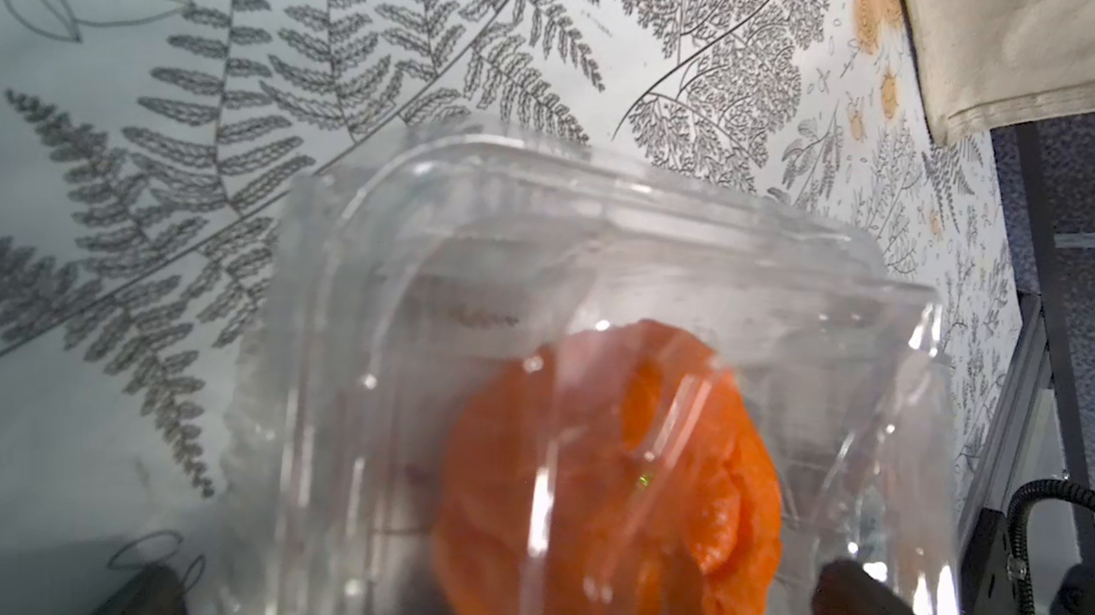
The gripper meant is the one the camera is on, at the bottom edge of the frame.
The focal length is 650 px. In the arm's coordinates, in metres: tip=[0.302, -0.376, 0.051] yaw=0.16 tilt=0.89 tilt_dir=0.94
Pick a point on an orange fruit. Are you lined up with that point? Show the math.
Orange fruit: pixel (572, 509)
Where the gripper would land, going straight down: (372, 532)
Gap right in the picture: about 0.011 m
Gap up in the picture: about 0.009 m
Picture right, in the arm's axes = (cos(yaw), sin(yaw)) = (cos(0.16), sin(0.16)) = (0.987, 0.159)
Picture up, in the arm's axes = (-sin(yaw), cos(yaw)) = (-0.159, 0.987)
Move = gap right * picture right + gap up * picture up = 0.011 * (0.987, 0.159) + 0.009 * (-0.159, 0.987) = (0.009, 0.011) m
Target = tip + move = (0.302, -0.376) + (0.009, 0.011) = (0.311, -0.365) m
Distance to move = sqrt(0.009^2 + 0.011^2) = 0.014 m
Lined up (within 0.02 m)? 0.014 < 0.02, so yes
